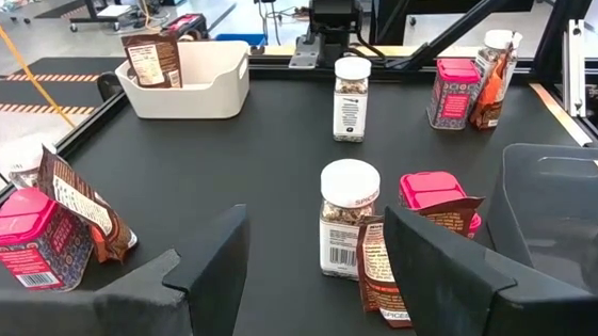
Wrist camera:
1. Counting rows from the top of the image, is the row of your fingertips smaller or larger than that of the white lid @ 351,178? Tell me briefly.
The row number is larger for the fingertips.
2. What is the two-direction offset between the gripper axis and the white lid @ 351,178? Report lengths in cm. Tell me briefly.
You'd move 4.1 cm to the right and 4.4 cm down.
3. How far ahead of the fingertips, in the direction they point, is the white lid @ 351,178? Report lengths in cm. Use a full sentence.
The approach depth from the fingertips to the white lid @ 351,178 is about 15.0 cm.
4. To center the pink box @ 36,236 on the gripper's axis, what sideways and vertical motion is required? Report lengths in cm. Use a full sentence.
The gripper should go 21.2 cm to the left and 9.3 cm down.
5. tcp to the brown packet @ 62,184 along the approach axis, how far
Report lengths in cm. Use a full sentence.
The axial distance from the jaws to the brown packet @ 62,184 is 17.9 cm.
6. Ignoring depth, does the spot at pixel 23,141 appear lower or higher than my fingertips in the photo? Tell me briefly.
The spot at pixel 23,141 is higher in the photo.
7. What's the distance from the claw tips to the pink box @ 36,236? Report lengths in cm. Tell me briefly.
The pink box @ 36,236 sits 27.3 cm from the gripper's fingertips.
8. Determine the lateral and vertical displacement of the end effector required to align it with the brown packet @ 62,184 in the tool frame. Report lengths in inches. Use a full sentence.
Move the gripper 8.1 in to the left and 2.4 in down.
